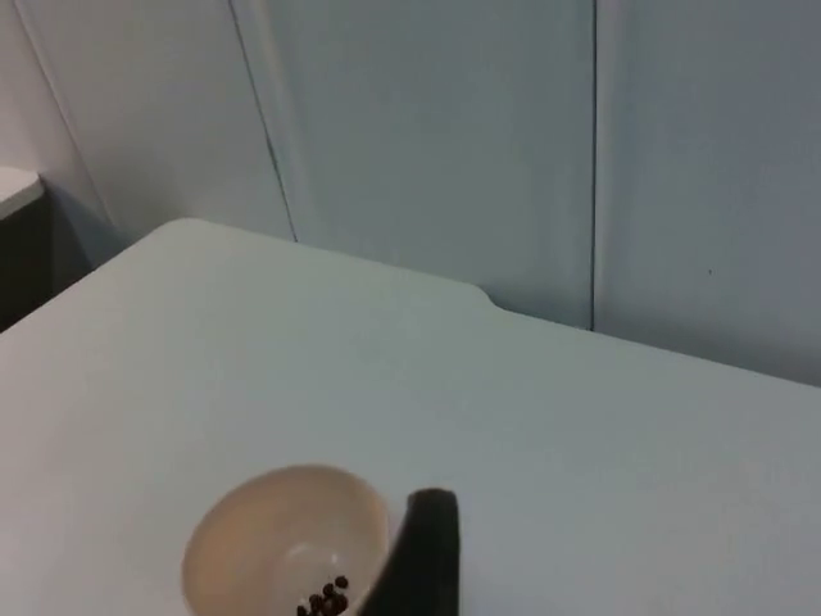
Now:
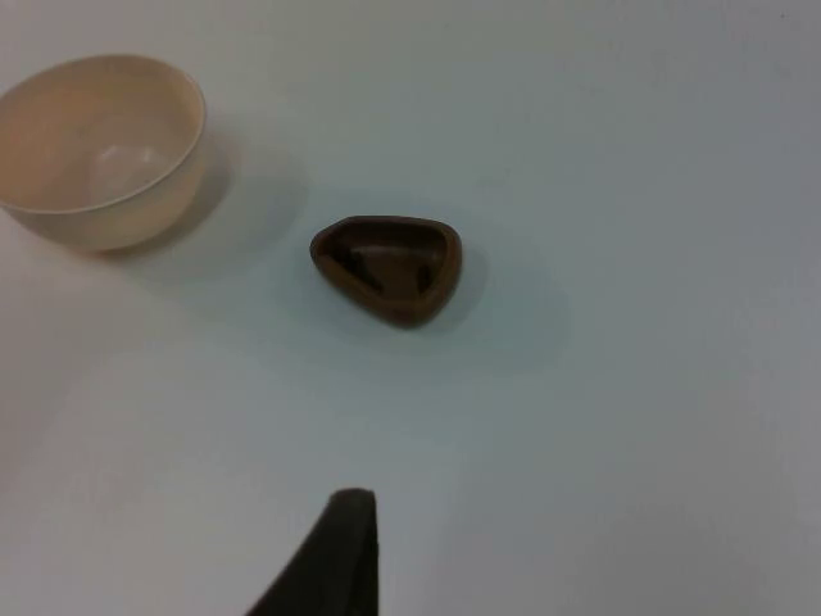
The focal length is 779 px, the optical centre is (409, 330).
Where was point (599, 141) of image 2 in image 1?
[775, 579]
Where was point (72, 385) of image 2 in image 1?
out of view
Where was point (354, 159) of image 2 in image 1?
[522, 574]
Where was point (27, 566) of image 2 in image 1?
out of view
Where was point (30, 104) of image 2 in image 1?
[238, 513]
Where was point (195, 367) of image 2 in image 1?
out of view
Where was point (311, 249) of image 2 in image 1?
out of view
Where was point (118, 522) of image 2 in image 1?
out of view
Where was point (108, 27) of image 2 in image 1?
[306, 407]
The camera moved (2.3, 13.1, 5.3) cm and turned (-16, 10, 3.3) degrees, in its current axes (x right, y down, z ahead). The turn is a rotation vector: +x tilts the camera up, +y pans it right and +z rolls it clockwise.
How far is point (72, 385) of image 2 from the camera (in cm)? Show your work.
Match in image 1: out of view, so can't triangulate
Depth: about 45.3 cm
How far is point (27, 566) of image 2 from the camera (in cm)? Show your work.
Match in image 1: out of view, so can't triangulate
Depth: about 39.2 cm
